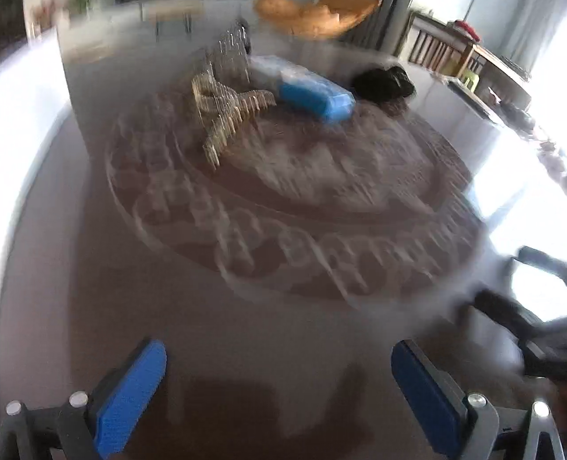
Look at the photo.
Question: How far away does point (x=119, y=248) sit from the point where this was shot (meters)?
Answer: 0.152 m

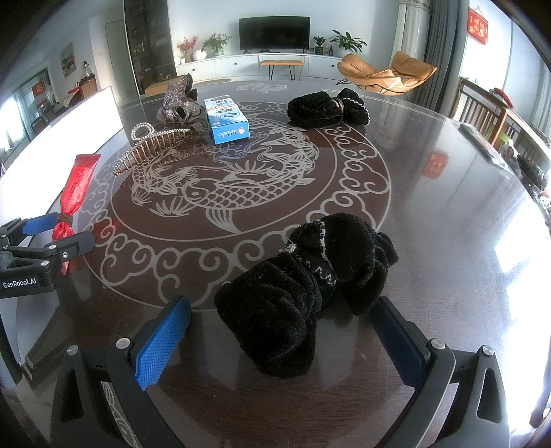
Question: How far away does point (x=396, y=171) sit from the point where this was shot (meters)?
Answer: 0.211 m

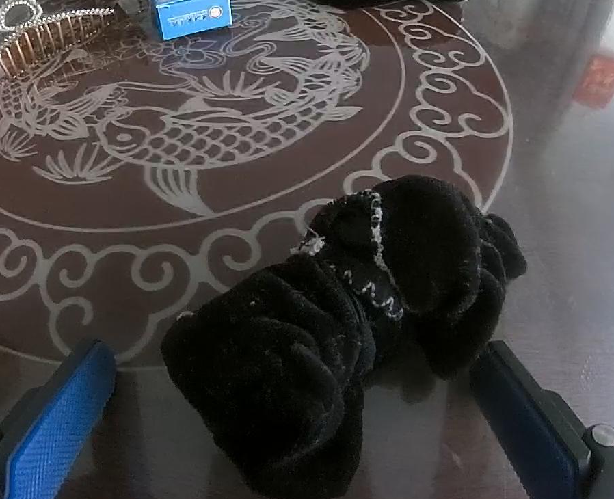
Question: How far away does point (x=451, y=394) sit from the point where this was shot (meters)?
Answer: 0.123 m

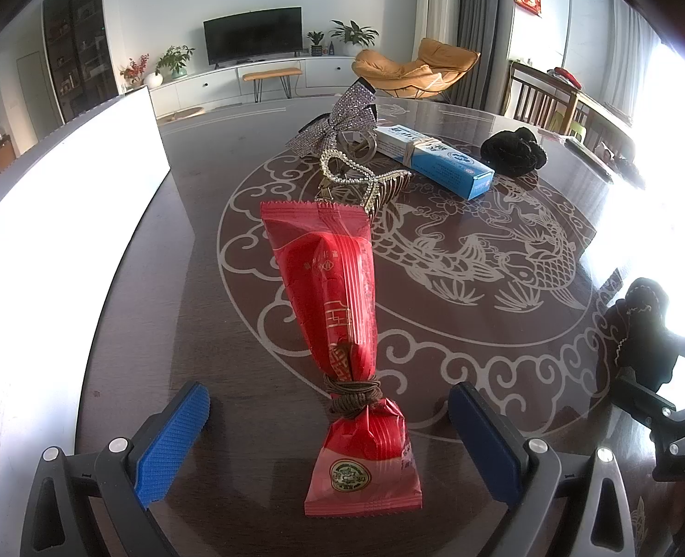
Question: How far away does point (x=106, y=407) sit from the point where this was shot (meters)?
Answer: 0.104 m

